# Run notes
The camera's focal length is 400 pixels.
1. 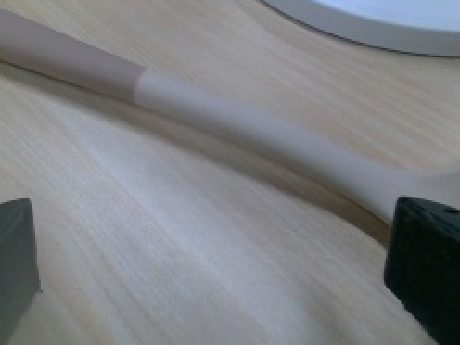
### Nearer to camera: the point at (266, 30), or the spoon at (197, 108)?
The spoon at (197, 108).

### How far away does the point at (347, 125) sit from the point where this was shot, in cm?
Roughly 16.6 centimetres.

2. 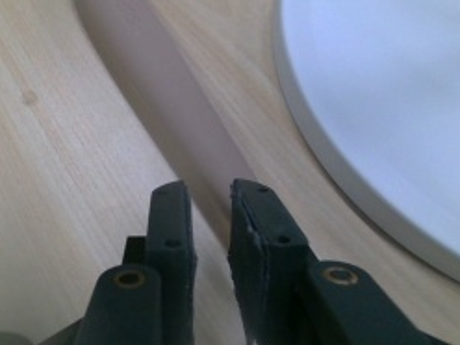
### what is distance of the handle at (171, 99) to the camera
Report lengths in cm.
Roughly 14.8 centimetres.

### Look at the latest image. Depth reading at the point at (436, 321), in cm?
Roughly 13.2 centimetres.

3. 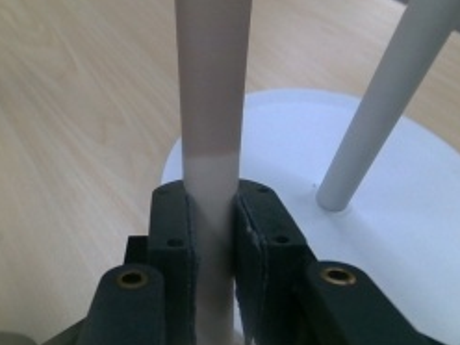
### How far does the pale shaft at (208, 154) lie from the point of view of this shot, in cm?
Roughly 9.1 centimetres.

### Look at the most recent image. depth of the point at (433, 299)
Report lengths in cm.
Roughly 22.2 centimetres.

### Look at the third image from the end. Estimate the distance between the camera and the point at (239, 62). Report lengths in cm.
Roughly 18.1 centimetres.

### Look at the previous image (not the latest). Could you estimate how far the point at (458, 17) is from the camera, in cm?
Roughly 17.5 centimetres.

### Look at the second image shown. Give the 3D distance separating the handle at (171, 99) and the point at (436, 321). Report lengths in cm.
Roughly 11.3 centimetres.

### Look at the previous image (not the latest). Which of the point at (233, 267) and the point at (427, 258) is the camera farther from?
The point at (427, 258).

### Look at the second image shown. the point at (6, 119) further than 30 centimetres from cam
No.

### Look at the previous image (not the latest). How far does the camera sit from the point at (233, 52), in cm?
Roughly 16.4 centimetres.

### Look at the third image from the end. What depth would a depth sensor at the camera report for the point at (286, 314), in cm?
Roughly 12.3 centimetres.

